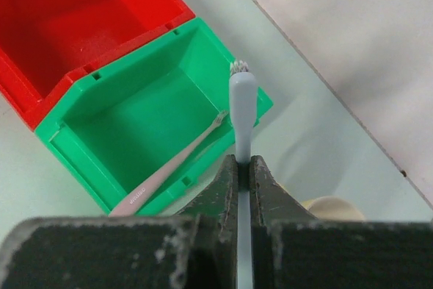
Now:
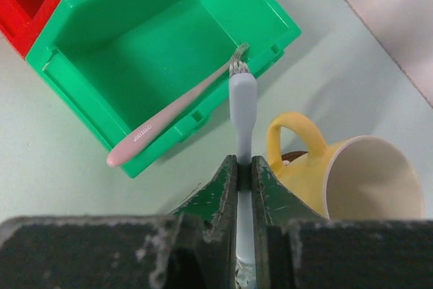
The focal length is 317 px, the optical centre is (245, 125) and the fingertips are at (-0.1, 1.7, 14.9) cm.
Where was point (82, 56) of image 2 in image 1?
[82, 125]
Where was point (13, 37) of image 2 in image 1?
[24, 112]
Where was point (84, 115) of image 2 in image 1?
[85, 179]
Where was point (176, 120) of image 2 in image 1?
[167, 183]
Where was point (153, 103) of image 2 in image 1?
[145, 167]
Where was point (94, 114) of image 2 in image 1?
[93, 178]
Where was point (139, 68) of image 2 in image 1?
[132, 134]
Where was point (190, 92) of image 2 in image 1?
[178, 155]
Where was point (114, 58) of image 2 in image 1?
[109, 125]
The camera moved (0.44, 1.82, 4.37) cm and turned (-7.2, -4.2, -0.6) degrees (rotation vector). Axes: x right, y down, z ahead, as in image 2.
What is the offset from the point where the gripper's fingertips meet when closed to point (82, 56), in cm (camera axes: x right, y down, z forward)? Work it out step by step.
In image 1: (82, 125)
Lens distortion: small
Without the rotation = (82, 125) rotated by (7.2, 4.2, 0.6) degrees = (109, 84)
Parallax in y = 84 − 56 = 28 px
Pixels from centre = 84 − 125 = -41 px
Depth = (focal length × move down − pixels from centre × move ahead) ÷ parallax = (317 × 1.82 − (-41) × 4.37) ÷ 28 = (576.94 − (-179.17)) ÷ 28 = 756.11 ÷ 28 = 27.0 cm
Right of the camera ≈ -14.0 cm
Down from the camera ≈ -6.0 cm
Offset = (right, down, depth) − fingertips = (-14.0, -6.0, 27.0) − (-0.1, 1.7, 14.9) = (-13.9, -7.7, 12.1) cm
Would the fingertips close on that exact spot? no
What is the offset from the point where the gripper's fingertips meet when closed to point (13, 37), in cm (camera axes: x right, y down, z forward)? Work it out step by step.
In image 1: (24, 112)
Lens distortion: small
Without the rotation = (24, 112) rotated by (7.2, 4.2, 0.6) degrees = (55, 71)
Parallax in x = 55 − 13 = 42 px
Pixels from centre = 55 − 245 = -190 px
Depth = (focal length × move right − pixels from centre × move ahead) ÷ parallax = (317 × 0.44 − (-190) × 4.37) ÷ 42 = (139.48 − (-830.3)) ÷ 42 = 969.78 ÷ 42 = 23.1 cm
Right of the camera ≈ -17.2 cm
Down from the camera ≈ -6.5 cm
Offset = (right, down, depth) − fingertips = (-17.2, -6.5, 23.1) − (-0.1, 1.7, 14.9) = (-17.1, -8.2, 8.2) cm
Would the fingertips close on that exact spot? no
